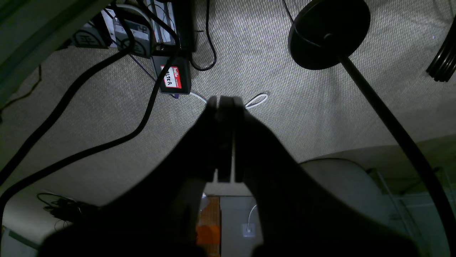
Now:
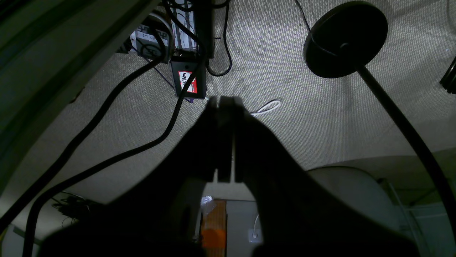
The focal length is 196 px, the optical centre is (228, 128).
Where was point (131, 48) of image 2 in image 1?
[111, 42]
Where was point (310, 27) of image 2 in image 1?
[293, 18]
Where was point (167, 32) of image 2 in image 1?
[147, 26]
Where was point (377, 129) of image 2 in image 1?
[365, 120]
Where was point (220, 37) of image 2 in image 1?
[202, 30]
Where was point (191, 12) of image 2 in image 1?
[169, 3]
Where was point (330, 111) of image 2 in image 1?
[318, 104]
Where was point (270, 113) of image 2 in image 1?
[258, 107]
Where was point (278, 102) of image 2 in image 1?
[266, 96]
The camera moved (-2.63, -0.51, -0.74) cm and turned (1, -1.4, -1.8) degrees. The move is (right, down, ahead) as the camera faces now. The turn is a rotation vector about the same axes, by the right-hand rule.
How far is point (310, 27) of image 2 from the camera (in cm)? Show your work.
Match in image 1: (293, 18)
Lens distortion: small
With the camera's turn undone = (293, 18) rotated by (-1, 1.4, 1.8) degrees = (301, 24)
Disparity in x = 301 - 310 = -9 px, too small to triangulate
Estimated depth: about 51.9 cm
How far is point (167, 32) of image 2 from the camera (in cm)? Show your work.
Match in image 1: (147, 26)
Lens distortion: small
With the camera's turn undone = (147, 26) rotated by (-1, 1.4, 1.8) degrees = (156, 29)
Disparity in x = 156 - 167 = -11 px
Pixels from centre = 156 - 228 = -72 px
Depth = (focal length * move right - pixels from centre * move ahead) / disparity = (196 * (-2.63) - (-72) * (-0.74)) / (-11) = (-515.48 - 53.28) / (-11) = -568.76 / (-11) = 51.7 cm
